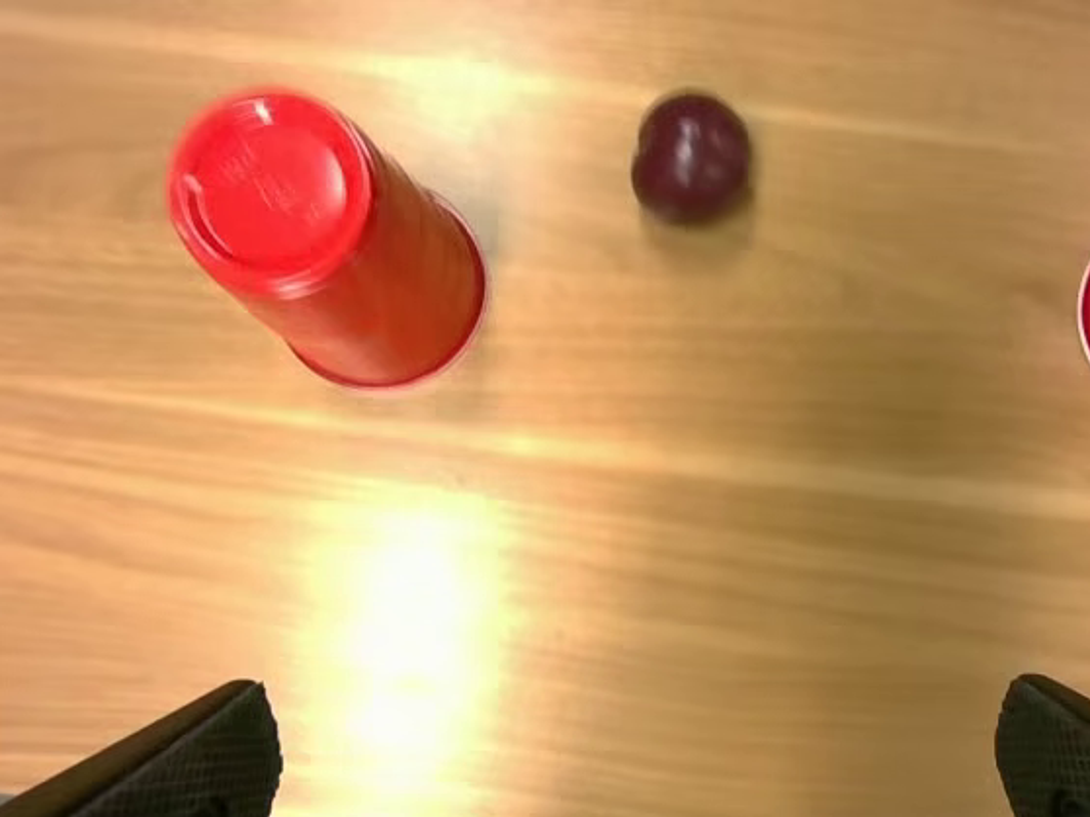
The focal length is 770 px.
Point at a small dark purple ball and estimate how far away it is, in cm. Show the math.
Pixel: (692, 159)
Opposite edges: (692, 92), (692, 225)
Size in the image = 225 - 92 = 133 px
Real size: about 5.2 cm
Depth = focal length * real size / size in the image = 770 * 5.2 / 133 = 30.1 cm
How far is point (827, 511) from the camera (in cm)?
34.3
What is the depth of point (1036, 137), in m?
0.351
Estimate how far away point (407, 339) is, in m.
0.299
